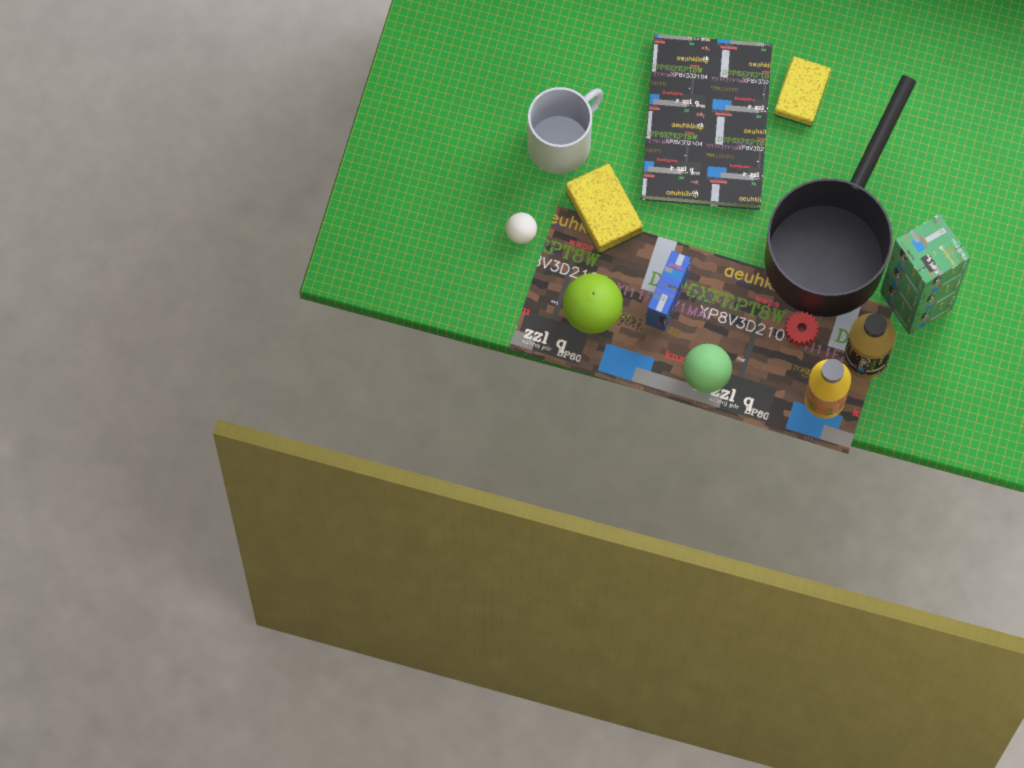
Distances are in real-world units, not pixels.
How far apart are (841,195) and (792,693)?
0.695 meters

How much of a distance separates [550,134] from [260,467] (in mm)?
685

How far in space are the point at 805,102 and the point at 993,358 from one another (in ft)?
1.460

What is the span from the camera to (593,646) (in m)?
5.397

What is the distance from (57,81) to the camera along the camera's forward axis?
240.93 inches

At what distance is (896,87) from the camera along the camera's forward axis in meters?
5.249

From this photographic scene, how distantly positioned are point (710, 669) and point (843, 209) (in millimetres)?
665

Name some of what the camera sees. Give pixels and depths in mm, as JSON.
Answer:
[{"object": "box", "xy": [668, 291], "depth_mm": 5202}, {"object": "bottle", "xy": [869, 345], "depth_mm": 5136}]

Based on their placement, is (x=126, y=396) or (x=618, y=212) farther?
(x=126, y=396)

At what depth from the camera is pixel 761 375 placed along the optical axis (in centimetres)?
524.0

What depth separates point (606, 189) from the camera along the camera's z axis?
17.345ft

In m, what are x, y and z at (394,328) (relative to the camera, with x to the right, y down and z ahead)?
(-0.184, -0.087, 5.994)

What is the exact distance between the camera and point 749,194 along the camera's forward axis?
530.2 centimetres

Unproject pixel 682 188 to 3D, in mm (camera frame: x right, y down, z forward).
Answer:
(236, -270, 5304)

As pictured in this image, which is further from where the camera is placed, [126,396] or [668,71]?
[126,396]

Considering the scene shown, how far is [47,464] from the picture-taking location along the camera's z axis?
5.921 metres

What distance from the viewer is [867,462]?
5.930 meters
